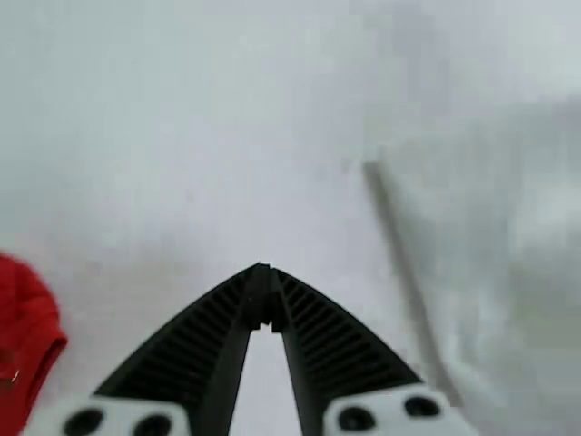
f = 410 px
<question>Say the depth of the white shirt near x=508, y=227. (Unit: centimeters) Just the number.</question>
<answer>21.7</answer>
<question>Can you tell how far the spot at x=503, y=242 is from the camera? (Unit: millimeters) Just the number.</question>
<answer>215</answer>
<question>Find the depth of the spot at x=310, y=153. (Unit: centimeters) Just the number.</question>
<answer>24.1</answer>
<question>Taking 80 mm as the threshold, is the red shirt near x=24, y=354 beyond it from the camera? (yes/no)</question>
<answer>Yes</answer>
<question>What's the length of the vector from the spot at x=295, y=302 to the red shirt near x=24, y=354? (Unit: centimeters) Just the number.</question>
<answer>16.6</answer>
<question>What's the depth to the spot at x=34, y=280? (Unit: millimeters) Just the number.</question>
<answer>223</answer>
